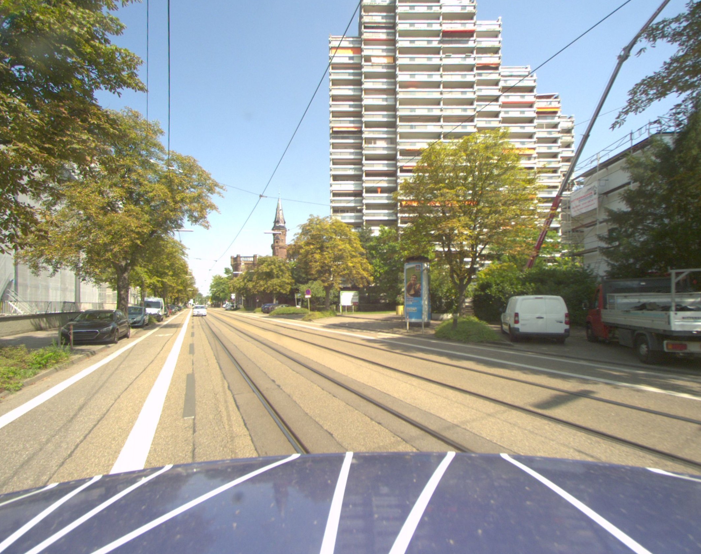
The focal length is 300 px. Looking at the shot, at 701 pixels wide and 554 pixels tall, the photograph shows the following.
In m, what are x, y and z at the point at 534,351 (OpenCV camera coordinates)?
(5.71, 2.34, 9.21)

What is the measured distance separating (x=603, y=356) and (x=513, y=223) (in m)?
7.90

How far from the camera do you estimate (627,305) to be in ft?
29.1

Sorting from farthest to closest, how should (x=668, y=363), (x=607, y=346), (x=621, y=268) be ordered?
1. (x=621, y=268)
2. (x=607, y=346)
3. (x=668, y=363)

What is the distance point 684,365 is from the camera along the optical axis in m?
7.13

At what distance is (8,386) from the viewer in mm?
5809

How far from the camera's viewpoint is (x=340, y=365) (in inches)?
304

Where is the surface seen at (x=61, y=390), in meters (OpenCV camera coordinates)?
(-5.87, 2.30, 5.92)

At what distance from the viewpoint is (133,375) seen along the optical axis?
7.12m

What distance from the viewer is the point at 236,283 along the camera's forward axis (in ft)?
245

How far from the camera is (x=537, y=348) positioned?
32.6ft

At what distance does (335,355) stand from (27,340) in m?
15.1

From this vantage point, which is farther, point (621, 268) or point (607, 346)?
point (621, 268)

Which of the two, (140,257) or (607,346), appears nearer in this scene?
(607,346)

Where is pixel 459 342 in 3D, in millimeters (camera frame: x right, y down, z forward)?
(4274, 2602, 11677)

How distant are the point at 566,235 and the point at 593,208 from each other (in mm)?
2561

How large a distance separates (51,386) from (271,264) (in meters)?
48.8

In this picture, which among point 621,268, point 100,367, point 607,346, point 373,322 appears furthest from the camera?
point 373,322

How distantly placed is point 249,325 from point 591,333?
20436mm

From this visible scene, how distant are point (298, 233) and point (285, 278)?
2557 cm

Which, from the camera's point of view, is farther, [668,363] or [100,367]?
[100,367]

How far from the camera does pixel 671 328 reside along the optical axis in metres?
6.10

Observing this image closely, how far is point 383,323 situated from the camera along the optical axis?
20.9 meters
